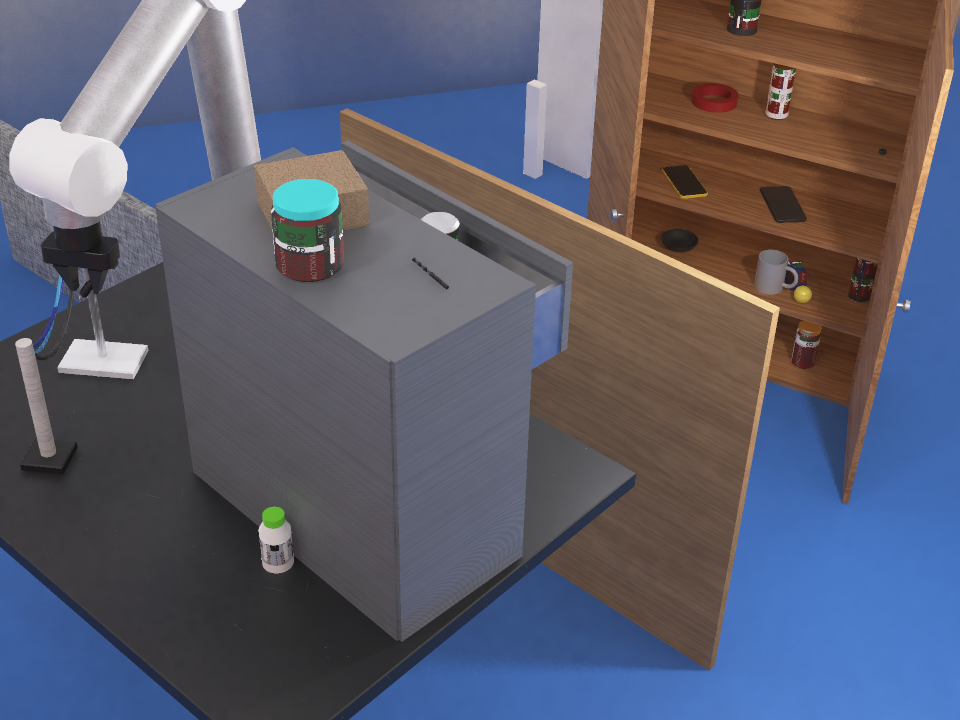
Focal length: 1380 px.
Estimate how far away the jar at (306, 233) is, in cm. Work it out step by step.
Physical size ≈ 12.2 cm
Opposite edges: (304, 179), (309, 281)
Size in pixels = √((309 − 304)² + (281 − 179)²) = 102 px
Distance = focal length × physical size ÷ size in pixels = 1380 × 12.2 ÷ 102 = 165.1 cm
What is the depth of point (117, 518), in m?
2.002
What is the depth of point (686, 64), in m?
3.369
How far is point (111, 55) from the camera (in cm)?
180.4
